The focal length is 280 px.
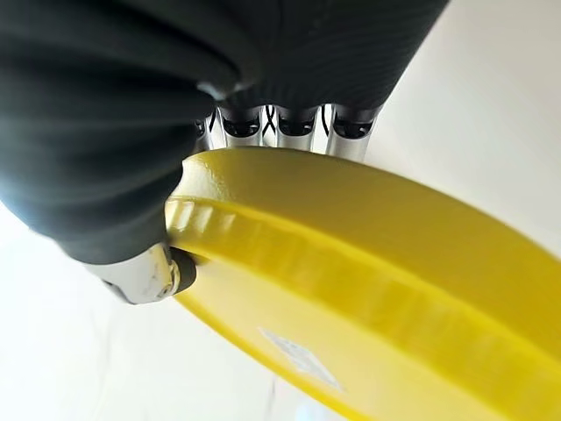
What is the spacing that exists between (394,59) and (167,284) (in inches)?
3.75

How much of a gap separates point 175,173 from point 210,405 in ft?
1.652

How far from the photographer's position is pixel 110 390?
1.616 ft

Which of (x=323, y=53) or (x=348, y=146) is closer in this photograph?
(x=323, y=53)

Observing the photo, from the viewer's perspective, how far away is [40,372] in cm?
51.7

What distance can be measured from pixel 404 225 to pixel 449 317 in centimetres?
2.2

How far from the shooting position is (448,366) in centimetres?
6.1

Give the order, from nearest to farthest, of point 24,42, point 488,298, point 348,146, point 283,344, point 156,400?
1. point 24,42
2. point 488,298
3. point 348,146
4. point 283,344
5. point 156,400

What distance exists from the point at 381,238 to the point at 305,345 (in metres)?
0.099

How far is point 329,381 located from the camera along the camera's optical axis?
0.178 meters

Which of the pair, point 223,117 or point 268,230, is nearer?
point 268,230

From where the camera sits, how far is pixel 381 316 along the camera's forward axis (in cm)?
6.5

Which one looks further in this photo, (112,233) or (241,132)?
(241,132)

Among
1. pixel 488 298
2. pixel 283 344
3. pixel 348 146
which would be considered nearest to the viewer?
pixel 488 298

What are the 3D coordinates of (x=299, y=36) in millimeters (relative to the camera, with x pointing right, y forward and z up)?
(7, 58, 40)

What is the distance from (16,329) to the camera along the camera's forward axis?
0.535m

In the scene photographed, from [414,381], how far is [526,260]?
0.080 metres

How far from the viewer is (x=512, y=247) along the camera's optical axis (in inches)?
2.59

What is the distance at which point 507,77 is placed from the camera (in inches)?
6.62

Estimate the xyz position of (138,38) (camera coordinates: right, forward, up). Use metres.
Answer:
(-0.021, 0.044, 0.030)

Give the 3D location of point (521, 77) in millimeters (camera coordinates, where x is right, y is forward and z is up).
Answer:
(154, 164, 90)

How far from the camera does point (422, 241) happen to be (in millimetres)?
67

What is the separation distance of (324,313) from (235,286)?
61mm
